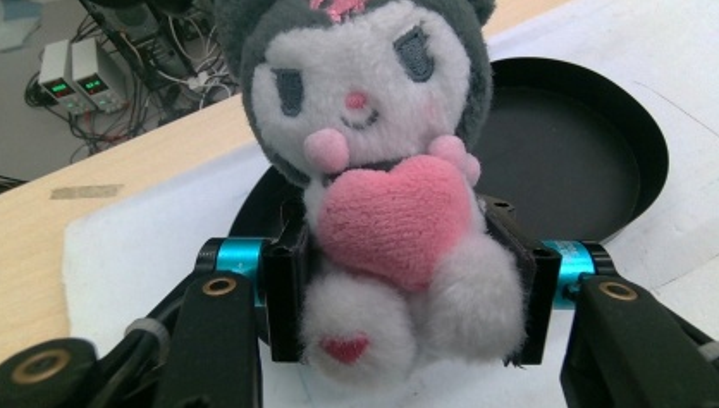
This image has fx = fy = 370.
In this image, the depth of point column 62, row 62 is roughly 122.3 centimeters.
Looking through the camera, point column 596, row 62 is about 31.9 centimeters away.
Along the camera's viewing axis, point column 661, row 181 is 22.8 centimeters out.
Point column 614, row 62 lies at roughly 31.6 centimeters from the camera.
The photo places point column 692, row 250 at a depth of 23.4 centimeters.
